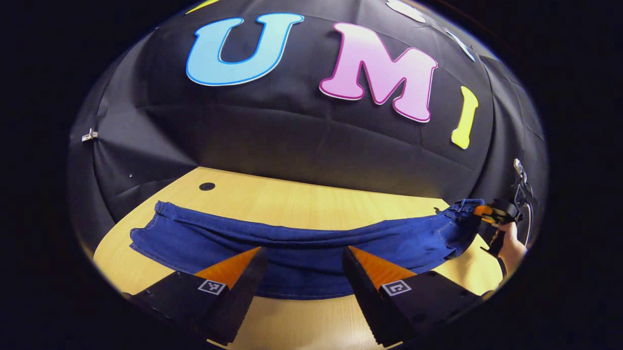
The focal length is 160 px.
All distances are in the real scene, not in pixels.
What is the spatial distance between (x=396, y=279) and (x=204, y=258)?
282 mm

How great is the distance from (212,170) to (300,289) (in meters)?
0.512

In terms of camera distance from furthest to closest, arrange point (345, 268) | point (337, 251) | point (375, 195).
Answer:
point (375, 195) → point (337, 251) → point (345, 268)

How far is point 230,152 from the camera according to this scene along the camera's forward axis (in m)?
0.468

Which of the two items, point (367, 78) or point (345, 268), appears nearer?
point (345, 268)

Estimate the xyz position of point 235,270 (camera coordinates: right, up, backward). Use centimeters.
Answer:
(-5.6, -8.0, -9.0)

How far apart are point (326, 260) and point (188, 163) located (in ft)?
1.889

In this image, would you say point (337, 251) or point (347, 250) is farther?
point (337, 251)

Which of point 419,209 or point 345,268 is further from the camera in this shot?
point 419,209

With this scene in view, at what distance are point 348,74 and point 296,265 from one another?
1.656 ft

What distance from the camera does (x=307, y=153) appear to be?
476mm

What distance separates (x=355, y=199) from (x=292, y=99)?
0.385m

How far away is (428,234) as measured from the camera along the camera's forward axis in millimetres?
322

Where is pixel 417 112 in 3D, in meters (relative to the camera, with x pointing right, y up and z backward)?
(0.334, 0.223, -0.393)

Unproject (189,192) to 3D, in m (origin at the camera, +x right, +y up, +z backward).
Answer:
(-0.346, -0.055, -0.360)

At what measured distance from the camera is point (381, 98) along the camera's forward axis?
38.0cm

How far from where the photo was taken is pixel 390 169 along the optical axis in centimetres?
50.8

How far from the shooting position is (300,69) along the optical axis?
0.337 meters

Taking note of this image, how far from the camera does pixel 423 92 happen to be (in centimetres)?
35.6

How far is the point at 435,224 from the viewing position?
356 millimetres

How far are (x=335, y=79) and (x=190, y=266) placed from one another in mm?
559

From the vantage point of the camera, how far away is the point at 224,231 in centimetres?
26.1

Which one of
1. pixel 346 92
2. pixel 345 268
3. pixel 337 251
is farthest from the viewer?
pixel 346 92
